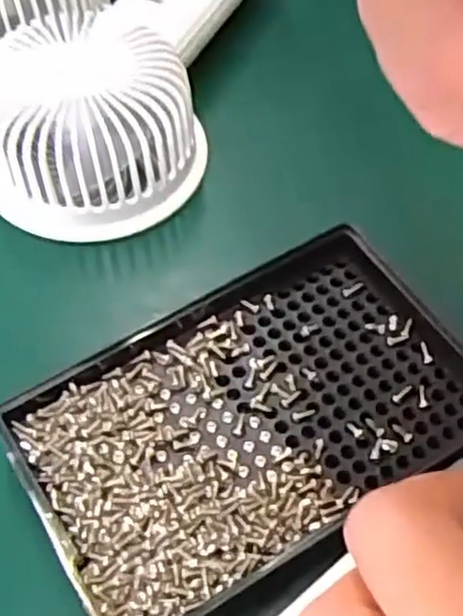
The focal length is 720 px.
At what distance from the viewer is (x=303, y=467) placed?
0.695 ft

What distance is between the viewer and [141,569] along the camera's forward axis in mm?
189

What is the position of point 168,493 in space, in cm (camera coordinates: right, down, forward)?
(-1.8, 5.4, 20.4)

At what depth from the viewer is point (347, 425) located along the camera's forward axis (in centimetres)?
22.2

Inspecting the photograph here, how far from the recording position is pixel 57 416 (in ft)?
0.727

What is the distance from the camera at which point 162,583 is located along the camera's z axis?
0.187 m

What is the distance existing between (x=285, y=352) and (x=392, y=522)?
114mm

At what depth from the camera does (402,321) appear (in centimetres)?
24.4

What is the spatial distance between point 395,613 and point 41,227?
0.213 m

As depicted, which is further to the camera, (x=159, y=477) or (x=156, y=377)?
(x=156, y=377)

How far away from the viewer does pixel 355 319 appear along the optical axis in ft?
0.811

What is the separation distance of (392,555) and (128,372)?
12.8 centimetres

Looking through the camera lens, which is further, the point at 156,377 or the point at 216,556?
the point at 156,377

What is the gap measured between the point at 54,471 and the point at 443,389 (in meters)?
0.124

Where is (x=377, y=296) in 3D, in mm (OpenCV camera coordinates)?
(50, -3, 253)

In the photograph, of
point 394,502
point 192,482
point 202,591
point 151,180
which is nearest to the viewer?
point 394,502

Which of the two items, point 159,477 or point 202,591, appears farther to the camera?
point 159,477

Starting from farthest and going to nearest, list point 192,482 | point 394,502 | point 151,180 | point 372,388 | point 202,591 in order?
point 151,180, point 372,388, point 192,482, point 202,591, point 394,502

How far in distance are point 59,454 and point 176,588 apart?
0.055 meters

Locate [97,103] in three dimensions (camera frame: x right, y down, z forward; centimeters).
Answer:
(-4.8, -7.1, 27.7)

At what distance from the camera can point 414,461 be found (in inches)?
8.43

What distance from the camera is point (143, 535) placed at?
0.641 ft
